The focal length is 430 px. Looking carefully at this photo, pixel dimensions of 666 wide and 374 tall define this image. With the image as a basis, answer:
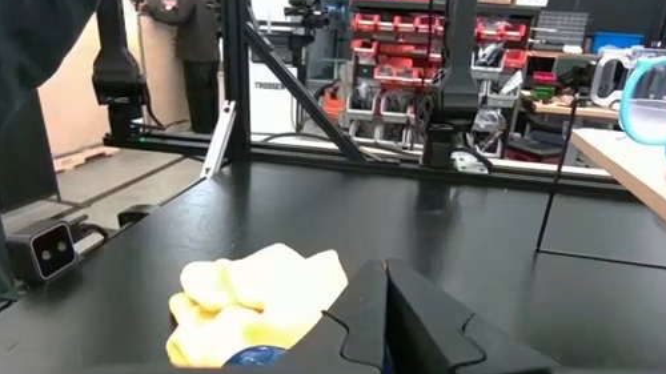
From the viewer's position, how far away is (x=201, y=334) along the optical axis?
0.317 m

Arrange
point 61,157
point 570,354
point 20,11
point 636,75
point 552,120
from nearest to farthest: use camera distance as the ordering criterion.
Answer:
point 636,75
point 570,354
point 20,11
point 552,120
point 61,157

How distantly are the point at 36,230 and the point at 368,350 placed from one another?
1.458ft

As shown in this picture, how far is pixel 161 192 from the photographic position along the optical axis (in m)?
3.105

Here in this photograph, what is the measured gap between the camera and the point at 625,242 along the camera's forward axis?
543 mm

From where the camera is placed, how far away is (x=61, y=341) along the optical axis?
1.107 feet

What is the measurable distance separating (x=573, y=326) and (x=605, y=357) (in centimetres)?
3.9

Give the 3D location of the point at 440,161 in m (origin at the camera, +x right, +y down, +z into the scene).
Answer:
(0.187, -0.044, 0.752)

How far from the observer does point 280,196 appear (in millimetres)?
656

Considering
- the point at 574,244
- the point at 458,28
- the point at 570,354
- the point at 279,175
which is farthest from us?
the point at 279,175

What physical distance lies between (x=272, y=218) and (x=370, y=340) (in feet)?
1.699

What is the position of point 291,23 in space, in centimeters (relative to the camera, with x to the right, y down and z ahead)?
(-33.1, -129.4, 346.7)

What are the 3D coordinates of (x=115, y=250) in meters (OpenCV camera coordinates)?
(-0.240, 0.071, 0.477)

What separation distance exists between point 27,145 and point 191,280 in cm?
291.5

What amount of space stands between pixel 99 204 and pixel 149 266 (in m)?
2.775

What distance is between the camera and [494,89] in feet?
8.373

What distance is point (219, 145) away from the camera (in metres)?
0.765

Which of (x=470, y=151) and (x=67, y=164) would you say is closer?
(x=470, y=151)

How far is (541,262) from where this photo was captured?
0.485 m

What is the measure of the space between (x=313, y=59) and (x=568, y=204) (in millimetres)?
3217

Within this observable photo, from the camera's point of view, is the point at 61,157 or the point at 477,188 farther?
the point at 61,157

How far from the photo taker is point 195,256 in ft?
1.556

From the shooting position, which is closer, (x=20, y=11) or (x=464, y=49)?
(x=20, y=11)
